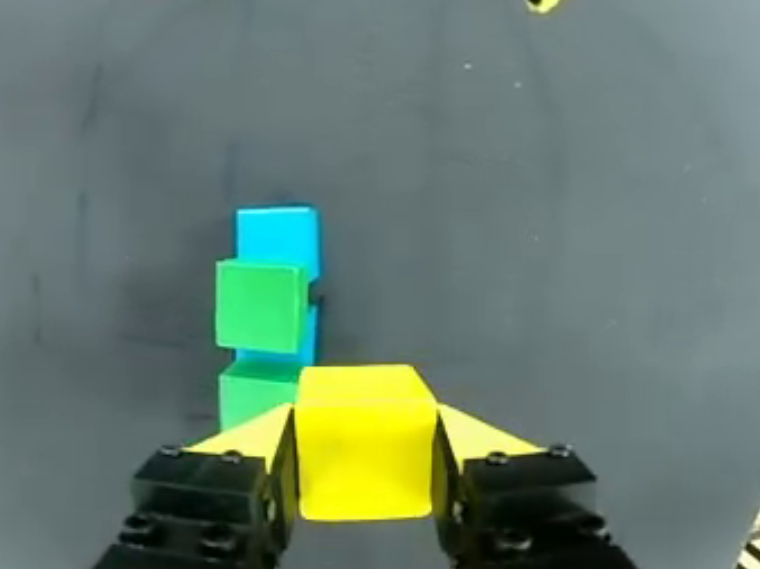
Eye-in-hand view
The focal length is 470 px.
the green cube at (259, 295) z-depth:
16 cm.
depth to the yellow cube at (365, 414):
10 cm.
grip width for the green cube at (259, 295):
3 cm.
